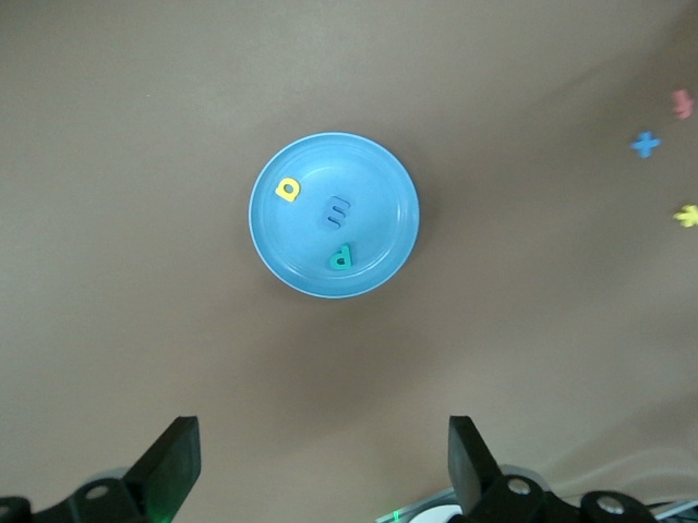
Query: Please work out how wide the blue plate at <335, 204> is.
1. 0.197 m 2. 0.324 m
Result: 1. 0.197 m
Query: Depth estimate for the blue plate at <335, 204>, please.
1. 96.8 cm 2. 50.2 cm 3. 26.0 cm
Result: 2. 50.2 cm
